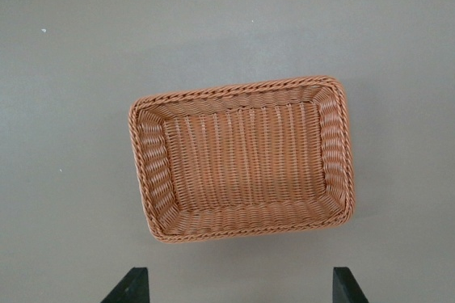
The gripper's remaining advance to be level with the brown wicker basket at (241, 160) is 39.6 centimeters.
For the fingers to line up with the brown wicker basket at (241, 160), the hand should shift 2.6 centimeters left.
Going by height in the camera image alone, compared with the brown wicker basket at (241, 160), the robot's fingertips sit lower.
